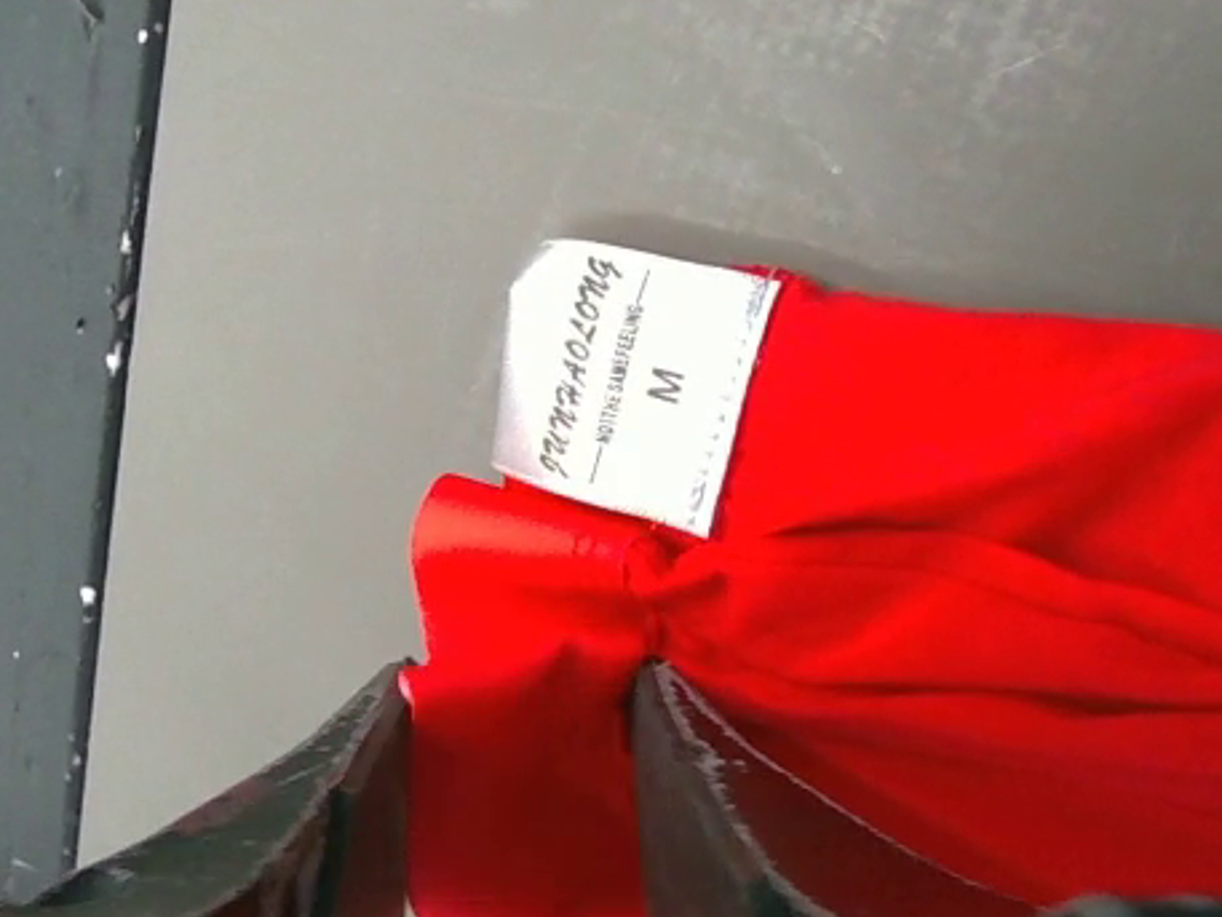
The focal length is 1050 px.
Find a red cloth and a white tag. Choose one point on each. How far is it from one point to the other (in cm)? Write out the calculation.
Red cloth: at (1049, 589), depth ≈ 11.1 cm
White tag: at (635, 348), depth ≈ 12.7 cm
Offset in the image plane ≈ 5.1 cm
Depth offset = 12.7 - 11.1 = 1.6 cm
Distance = √(offset in the image plane² + depth offset²) = √(5.1² + 1.6²) = 5.3 cm
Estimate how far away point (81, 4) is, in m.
0.169
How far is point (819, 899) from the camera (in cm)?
7.2
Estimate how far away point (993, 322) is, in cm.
11.2
